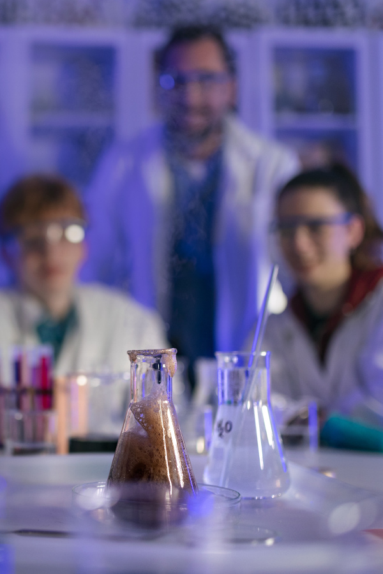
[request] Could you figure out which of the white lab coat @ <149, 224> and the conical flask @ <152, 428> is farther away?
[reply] It would be the white lab coat.
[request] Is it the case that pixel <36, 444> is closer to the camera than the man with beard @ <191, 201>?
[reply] yes
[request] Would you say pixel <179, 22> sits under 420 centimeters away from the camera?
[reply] yes
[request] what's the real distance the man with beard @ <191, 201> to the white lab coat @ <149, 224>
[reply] Roughly 11.0 centimeters.
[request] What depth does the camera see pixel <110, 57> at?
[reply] Looks like 217.0 centimeters.
